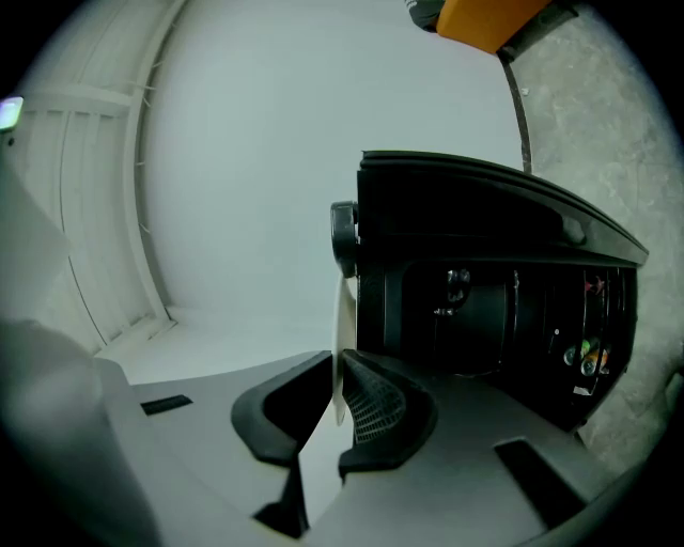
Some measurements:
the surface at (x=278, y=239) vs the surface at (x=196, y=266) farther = The surface at (x=196, y=266).
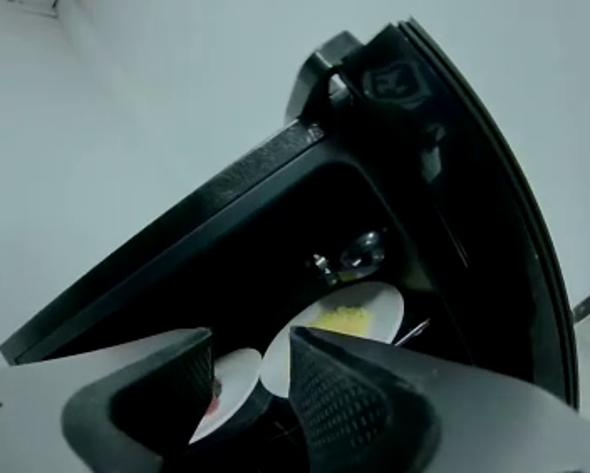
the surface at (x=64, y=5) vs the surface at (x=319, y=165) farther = The surface at (x=64, y=5).
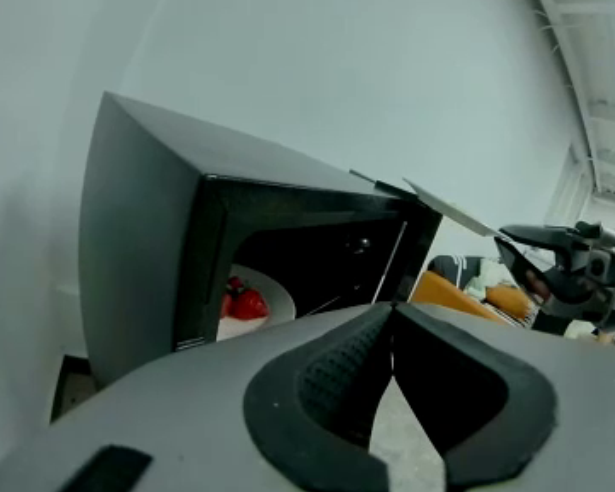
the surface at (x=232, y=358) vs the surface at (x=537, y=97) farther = The surface at (x=537, y=97).
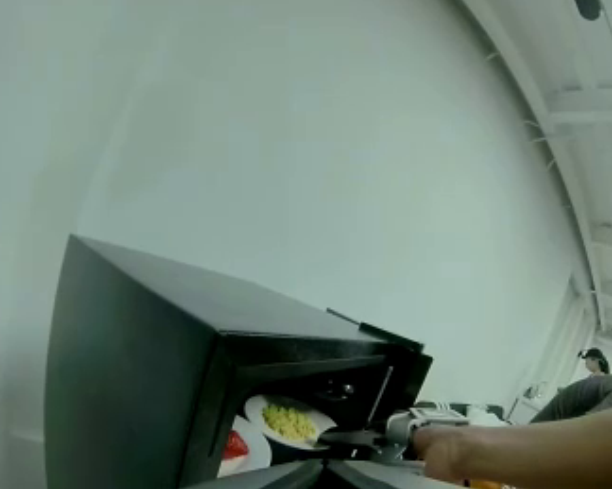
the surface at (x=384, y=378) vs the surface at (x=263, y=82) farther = The surface at (x=263, y=82).
